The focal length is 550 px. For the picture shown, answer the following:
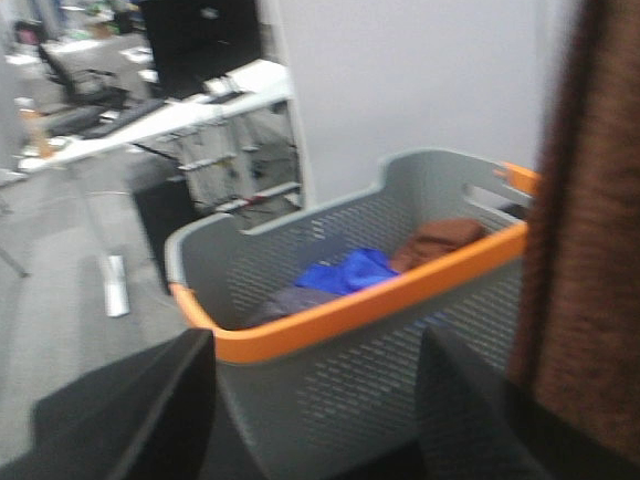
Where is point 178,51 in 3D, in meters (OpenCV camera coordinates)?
(-0.589, -0.786, 2.286)

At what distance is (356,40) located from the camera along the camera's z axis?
785 millimetres

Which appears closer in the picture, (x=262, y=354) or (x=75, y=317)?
(x=262, y=354)

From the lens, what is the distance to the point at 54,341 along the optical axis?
7.368 ft

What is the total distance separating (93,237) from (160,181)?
58.4 cm

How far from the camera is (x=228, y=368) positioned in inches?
17.98

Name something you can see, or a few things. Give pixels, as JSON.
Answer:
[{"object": "towel", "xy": [601, 230]}]

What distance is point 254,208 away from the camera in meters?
3.12

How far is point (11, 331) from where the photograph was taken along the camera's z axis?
237.6 cm

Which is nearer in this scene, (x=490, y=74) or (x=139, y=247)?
(x=490, y=74)

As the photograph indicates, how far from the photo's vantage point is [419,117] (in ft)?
2.85

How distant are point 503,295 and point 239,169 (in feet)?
9.08

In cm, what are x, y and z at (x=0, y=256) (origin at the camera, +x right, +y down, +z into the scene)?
(-178.8, 8.9, 311.3)

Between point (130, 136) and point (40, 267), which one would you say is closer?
point (130, 136)

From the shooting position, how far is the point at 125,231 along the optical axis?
3104 mm

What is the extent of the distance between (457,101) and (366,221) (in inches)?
11.17

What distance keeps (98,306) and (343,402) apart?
2.17 m

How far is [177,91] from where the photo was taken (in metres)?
2.38
